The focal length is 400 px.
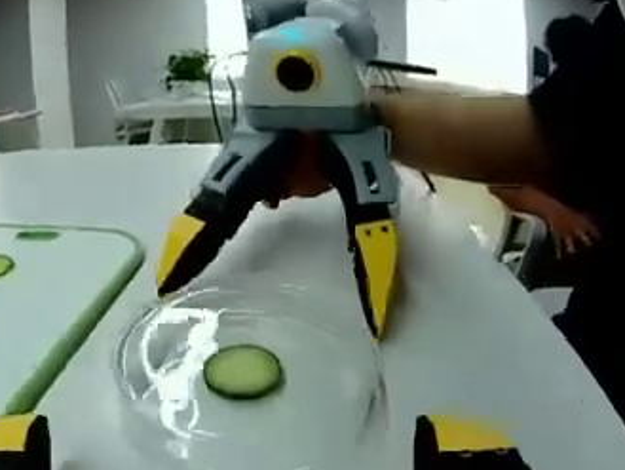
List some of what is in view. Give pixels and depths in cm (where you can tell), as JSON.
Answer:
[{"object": "green-rimmed white cutting board", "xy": [48, 332], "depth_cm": 16.3}, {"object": "clear round petri dish", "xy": [247, 389]}]

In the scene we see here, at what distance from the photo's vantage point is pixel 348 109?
235mm

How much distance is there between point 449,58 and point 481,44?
1.644ft

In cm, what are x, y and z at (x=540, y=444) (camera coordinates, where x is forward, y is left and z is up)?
(12.8, -9.7, -8.3)

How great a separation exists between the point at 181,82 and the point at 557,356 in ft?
9.49

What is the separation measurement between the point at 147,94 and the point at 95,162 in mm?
4444

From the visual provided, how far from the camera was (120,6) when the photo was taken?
3.98 m

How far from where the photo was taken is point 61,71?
3589 millimetres

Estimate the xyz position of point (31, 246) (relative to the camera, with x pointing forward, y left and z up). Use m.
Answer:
(0.252, 0.212, -0.010)

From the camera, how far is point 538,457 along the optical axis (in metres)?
0.12

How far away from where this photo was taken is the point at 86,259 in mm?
243

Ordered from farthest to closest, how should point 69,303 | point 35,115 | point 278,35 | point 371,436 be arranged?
point 35,115, point 278,35, point 69,303, point 371,436

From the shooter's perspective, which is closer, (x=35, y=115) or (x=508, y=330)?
(x=508, y=330)

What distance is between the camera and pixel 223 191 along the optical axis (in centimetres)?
23.5

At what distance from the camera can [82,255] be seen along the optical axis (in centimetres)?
24.7

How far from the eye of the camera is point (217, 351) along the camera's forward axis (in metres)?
0.17

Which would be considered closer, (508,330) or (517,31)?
(508,330)

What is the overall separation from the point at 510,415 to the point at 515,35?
5.50m
